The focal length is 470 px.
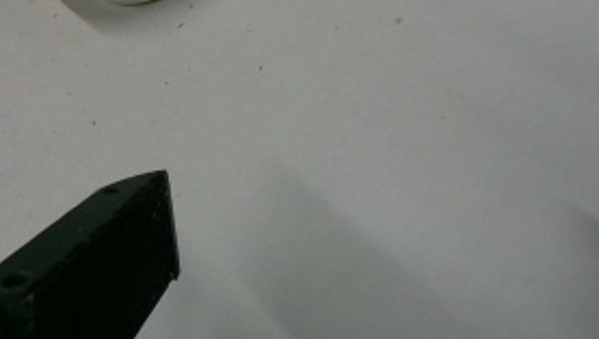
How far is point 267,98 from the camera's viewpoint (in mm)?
142

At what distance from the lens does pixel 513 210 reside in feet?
0.343

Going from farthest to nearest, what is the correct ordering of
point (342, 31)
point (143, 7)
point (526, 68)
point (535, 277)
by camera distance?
point (143, 7)
point (342, 31)
point (526, 68)
point (535, 277)

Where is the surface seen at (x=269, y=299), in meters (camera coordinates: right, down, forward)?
(-0.007, 0.030, 0.111)

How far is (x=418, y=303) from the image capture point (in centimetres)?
10.1

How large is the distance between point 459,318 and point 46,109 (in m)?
0.145

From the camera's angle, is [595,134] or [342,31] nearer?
[595,134]

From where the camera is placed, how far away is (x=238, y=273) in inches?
4.59

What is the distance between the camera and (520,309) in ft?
0.309

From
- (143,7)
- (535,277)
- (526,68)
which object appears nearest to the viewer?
(535,277)

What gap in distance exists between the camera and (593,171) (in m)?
0.104

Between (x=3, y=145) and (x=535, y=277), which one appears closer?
(x=535, y=277)

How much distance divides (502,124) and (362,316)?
6.0 cm

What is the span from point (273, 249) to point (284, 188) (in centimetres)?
1.6

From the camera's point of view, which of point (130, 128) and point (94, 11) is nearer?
point (130, 128)

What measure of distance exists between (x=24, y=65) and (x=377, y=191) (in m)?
0.141

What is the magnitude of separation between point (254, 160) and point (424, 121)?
0.157 feet

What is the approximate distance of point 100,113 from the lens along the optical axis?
6.21 inches

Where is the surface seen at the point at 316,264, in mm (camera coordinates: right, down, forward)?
(4, 22, 112)

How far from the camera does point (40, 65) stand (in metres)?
0.178

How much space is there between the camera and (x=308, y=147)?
0.129 metres

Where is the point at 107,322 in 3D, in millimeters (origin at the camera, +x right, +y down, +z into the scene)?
(-28, 22, 73)

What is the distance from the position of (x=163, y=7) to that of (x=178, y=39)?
0.068 ft
